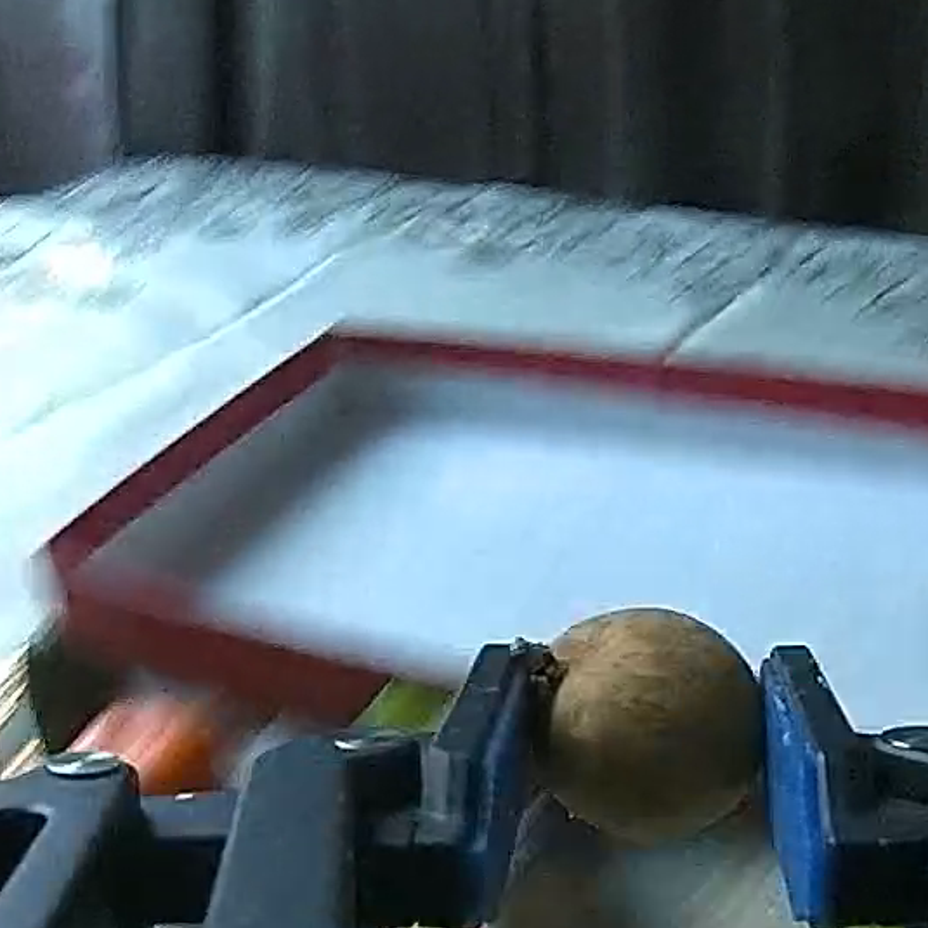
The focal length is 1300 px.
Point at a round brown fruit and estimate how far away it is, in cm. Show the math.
Pixel: (649, 743)
Opposite edges: (649, 609), (649, 842)
Size in pixels = 842 - 609 = 233 px
Real size ≈ 2.3 cm
Distance from the camera = focal length · real size / size in pixels = 1300 · 2.3 / 233 = 12.8 cm
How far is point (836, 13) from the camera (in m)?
1.332
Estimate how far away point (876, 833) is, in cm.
9.1
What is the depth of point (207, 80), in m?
0.899
